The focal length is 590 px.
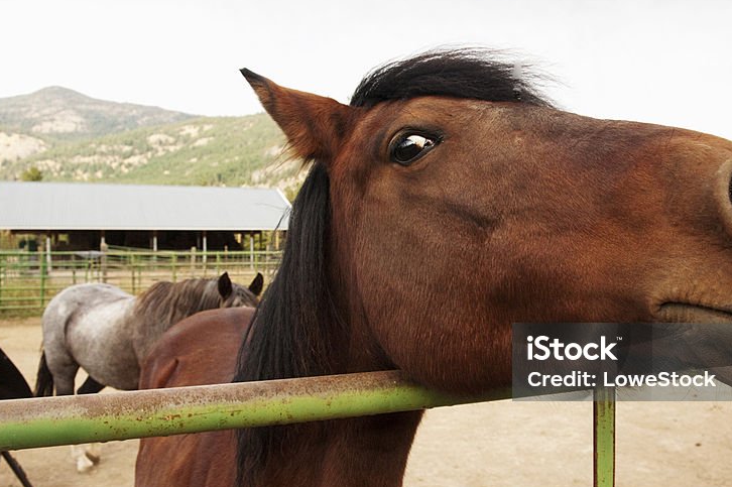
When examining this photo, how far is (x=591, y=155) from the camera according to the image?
1.16m

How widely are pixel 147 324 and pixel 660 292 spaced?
19.1 feet

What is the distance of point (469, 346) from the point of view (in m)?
1.23

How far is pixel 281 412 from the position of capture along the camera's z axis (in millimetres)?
1089

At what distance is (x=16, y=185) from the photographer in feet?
115

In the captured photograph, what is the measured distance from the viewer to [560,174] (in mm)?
1181

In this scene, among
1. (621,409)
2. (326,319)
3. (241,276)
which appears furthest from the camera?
(241,276)

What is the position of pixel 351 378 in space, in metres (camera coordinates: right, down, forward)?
(-0.03, 0.28, 1.21)

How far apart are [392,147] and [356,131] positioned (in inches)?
6.9

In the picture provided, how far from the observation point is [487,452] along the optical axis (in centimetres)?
595

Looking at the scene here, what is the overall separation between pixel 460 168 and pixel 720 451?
234 inches

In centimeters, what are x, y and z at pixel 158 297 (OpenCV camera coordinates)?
(-213, 56, 629)

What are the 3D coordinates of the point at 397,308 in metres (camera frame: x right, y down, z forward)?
(0.07, 0.15, 1.34)

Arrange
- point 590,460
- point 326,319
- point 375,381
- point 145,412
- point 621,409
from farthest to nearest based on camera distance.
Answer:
point 621,409 → point 590,460 → point 326,319 → point 375,381 → point 145,412

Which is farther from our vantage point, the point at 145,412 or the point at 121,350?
the point at 121,350

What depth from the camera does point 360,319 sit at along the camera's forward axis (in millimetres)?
1486

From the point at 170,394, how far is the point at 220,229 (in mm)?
32941

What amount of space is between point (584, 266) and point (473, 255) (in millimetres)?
246

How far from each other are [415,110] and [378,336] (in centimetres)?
55

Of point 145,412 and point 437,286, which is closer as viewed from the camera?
point 145,412

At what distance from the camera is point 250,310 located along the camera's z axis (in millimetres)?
3882

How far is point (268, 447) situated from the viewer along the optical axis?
5.13ft

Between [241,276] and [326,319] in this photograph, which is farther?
[241,276]
